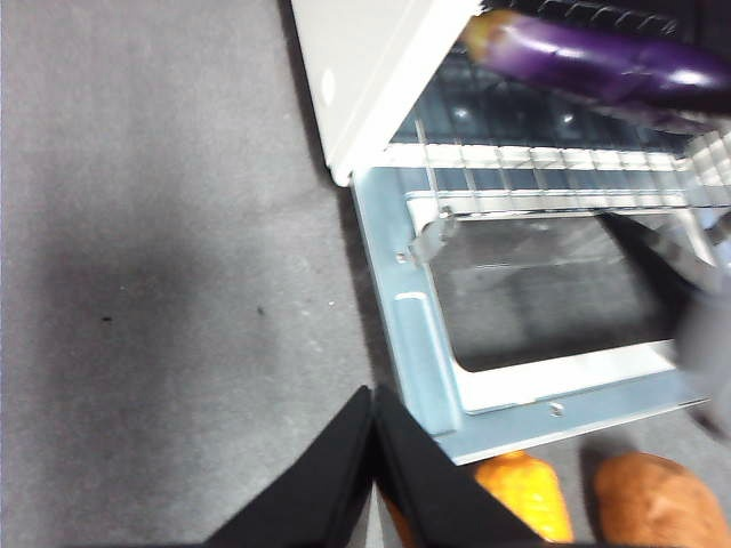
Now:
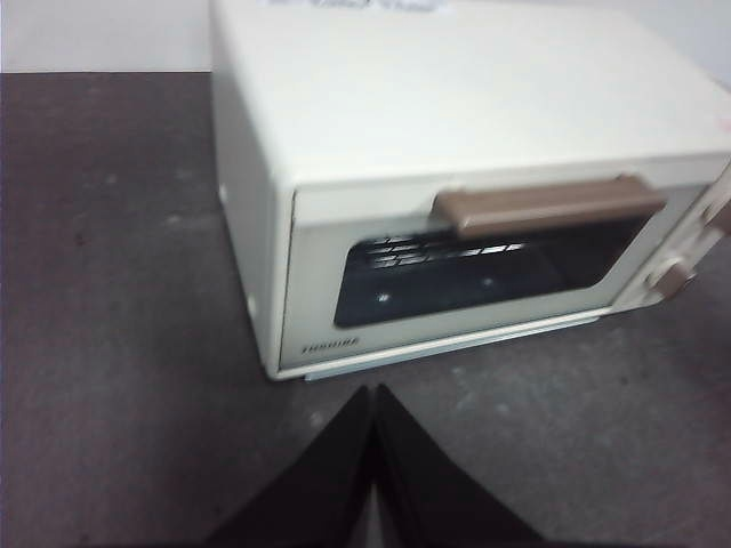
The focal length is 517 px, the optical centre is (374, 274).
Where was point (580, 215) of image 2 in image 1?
out of view
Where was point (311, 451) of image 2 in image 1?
on the gripper
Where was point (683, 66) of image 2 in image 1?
out of view
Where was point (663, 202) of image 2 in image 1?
out of view
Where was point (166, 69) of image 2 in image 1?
out of view
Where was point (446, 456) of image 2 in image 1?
on the gripper
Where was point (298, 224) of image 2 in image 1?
out of view
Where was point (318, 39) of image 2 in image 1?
out of view
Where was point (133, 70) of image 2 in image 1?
out of view
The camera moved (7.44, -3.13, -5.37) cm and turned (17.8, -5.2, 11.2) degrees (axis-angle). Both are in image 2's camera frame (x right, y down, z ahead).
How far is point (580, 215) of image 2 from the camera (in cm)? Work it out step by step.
Same point in image 1: out of view, so can't triangulate
Estimated depth: about 27.5 cm
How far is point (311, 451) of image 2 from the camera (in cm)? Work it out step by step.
Same point in image 1: it moves with the camera, so can't triangulate
Estimated depth: about 9.1 cm
